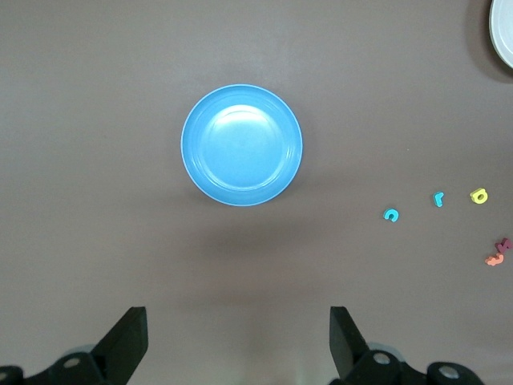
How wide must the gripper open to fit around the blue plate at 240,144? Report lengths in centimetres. My estimate is 19.8 cm.
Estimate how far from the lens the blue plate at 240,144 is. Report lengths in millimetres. Roughly 523 mm from the viewpoint.
